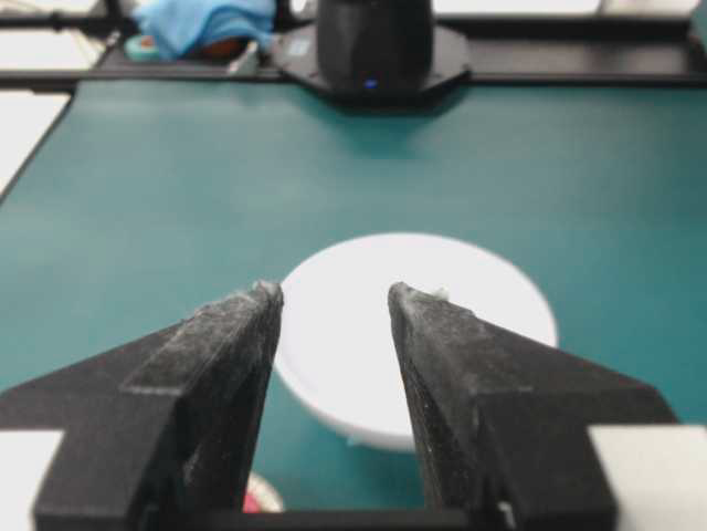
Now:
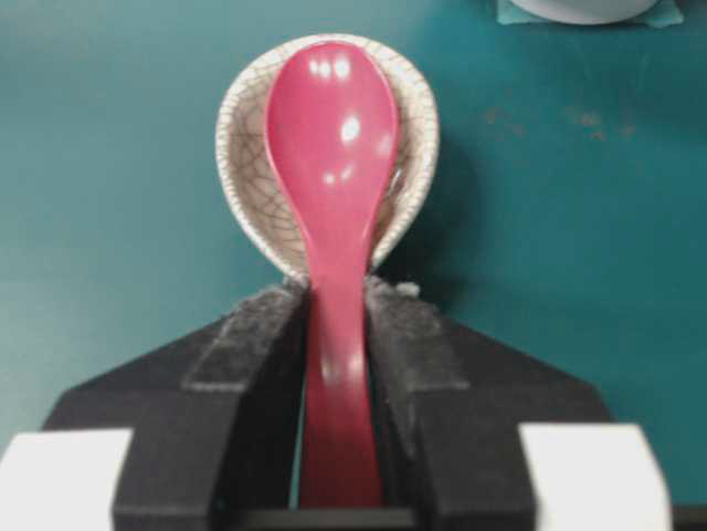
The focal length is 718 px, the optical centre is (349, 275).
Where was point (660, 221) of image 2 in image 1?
out of view
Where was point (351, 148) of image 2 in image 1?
out of view
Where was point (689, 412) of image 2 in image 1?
out of view
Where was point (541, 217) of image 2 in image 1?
out of view
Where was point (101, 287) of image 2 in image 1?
out of view
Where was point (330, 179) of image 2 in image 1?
out of view
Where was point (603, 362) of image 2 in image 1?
out of view
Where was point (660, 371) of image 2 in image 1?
out of view
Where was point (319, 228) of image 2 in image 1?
out of view
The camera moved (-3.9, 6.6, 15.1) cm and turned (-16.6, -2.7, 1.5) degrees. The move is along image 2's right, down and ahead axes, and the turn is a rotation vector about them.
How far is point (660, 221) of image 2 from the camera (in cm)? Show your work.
In image 1: out of view, so can't triangulate
Depth by eye ≈ 20.8 cm
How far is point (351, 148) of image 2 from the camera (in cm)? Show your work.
In image 1: out of view, so can't triangulate
Depth by eye ≈ 19.0 cm
